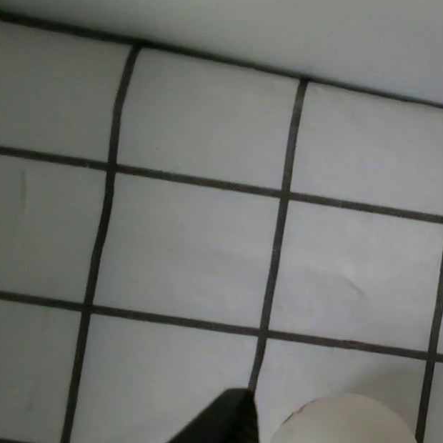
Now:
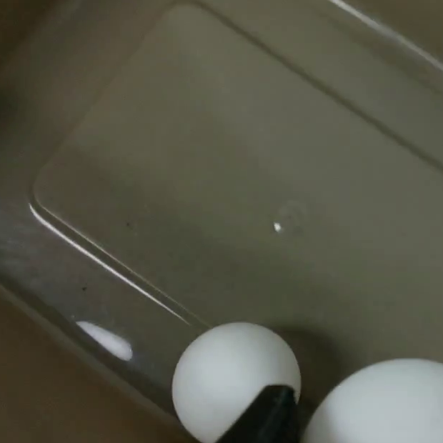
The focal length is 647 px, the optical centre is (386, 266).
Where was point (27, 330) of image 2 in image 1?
out of view
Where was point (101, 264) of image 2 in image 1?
out of view
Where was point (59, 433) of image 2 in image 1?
out of view
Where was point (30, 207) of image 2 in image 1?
out of view
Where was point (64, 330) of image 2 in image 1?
out of view
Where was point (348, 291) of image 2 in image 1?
out of view
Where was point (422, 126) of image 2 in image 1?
out of view
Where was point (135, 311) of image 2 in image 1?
out of view
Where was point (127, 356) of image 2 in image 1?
out of view
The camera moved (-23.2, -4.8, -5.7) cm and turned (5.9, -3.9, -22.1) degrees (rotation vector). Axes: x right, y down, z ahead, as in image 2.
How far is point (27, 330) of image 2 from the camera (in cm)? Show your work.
Same point in image 1: out of view, so can't triangulate
Estimated depth ≈ 22.7 cm
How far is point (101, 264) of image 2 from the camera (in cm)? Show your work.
Same point in image 1: out of view, so can't triangulate
Estimated depth ≈ 23.5 cm
